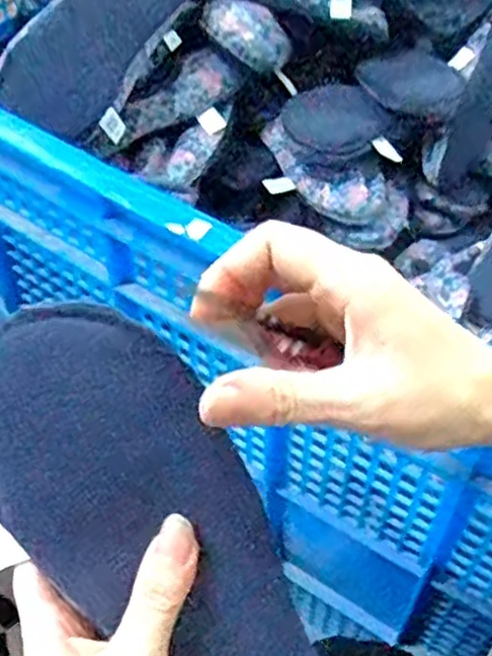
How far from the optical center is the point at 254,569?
310 millimetres

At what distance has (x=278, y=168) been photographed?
0.86 m

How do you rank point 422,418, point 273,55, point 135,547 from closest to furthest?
point 422,418 < point 135,547 < point 273,55

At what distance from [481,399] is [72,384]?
15.5 centimetres

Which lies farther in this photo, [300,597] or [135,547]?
[300,597]

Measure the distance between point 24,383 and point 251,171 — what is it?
617 mm

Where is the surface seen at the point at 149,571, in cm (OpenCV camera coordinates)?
(-3.9, 9.6, 28.4)

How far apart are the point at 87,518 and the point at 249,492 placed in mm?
67

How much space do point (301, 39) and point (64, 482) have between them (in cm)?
70.8

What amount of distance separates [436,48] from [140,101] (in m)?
0.37

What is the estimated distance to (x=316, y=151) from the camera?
0.81 meters

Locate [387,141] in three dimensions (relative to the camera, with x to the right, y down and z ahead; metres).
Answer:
(0.152, -0.199, 0.813)

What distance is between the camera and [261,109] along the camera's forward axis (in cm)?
84.4

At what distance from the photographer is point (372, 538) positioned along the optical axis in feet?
1.80

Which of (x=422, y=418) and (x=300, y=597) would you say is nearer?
(x=422, y=418)

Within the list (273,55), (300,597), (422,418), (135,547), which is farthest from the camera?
(273,55)

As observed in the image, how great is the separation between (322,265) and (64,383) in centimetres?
10.7

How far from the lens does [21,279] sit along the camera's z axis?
65.9cm

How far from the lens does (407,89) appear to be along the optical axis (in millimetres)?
859

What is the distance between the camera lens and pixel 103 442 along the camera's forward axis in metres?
0.29

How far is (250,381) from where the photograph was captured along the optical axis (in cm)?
25.2

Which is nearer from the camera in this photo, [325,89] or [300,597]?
[300,597]

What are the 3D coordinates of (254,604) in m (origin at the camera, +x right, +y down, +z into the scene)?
(0.004, 0.123, 0.314)
